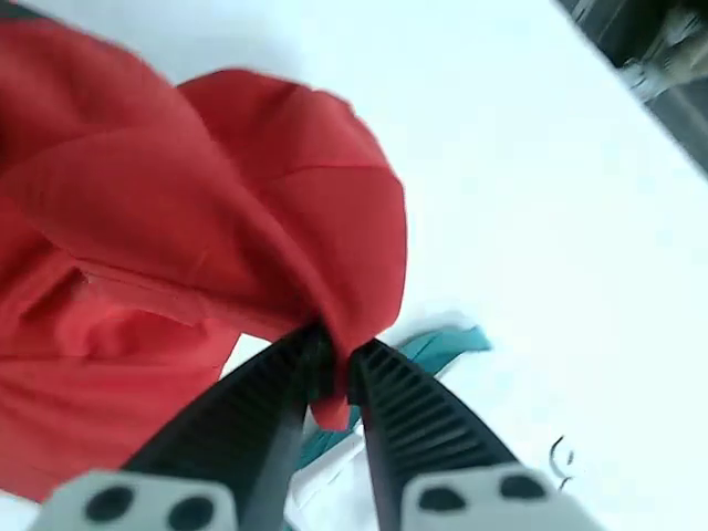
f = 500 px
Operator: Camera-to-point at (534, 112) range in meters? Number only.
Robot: 0.326
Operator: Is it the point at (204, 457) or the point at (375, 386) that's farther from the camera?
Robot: point at (375, 386)
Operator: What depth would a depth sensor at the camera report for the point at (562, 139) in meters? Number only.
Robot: 0.334
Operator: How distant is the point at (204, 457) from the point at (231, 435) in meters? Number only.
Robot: 0.007
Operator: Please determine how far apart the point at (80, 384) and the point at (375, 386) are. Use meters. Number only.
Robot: 0.175
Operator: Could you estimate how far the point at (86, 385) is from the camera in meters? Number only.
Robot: 0.226
